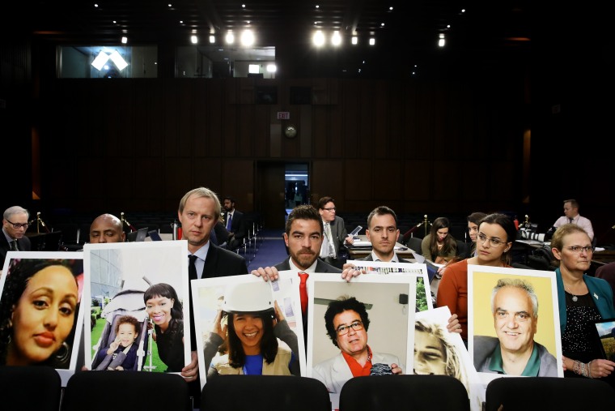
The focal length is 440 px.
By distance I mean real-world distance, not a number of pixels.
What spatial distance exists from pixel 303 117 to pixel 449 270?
13730 mm

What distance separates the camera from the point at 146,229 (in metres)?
6.16

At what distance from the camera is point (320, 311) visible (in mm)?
1833

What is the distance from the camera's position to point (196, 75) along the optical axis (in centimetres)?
1588

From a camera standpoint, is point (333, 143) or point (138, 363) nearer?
point (138, 363)

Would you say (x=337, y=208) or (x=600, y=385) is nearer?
(x=600, y=385)

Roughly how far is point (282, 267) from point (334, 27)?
13.6 metres

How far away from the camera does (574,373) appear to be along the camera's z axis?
212 cm

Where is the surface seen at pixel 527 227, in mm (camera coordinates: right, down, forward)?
(4643, 462, 9211)

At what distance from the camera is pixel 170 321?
186 cm

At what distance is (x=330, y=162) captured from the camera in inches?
621

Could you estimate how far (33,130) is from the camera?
50.4 feet

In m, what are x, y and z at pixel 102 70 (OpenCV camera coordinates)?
(-7.45, -4.91, 15.82)

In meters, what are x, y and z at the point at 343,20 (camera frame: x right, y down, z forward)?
(1.13, -5.78, 13.66)

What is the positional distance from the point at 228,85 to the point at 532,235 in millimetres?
11203

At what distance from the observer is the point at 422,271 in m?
2.05

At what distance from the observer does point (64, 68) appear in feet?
51.5

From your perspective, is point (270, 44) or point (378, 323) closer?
point (378, 323)

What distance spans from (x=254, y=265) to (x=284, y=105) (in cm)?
761

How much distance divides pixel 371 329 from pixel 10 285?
158 cm

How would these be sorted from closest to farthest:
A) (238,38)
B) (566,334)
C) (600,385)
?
1. (600,385)
2. (566,334)
3. (238,38)

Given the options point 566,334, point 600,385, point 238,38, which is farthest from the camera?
point 238,38

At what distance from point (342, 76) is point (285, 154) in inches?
142
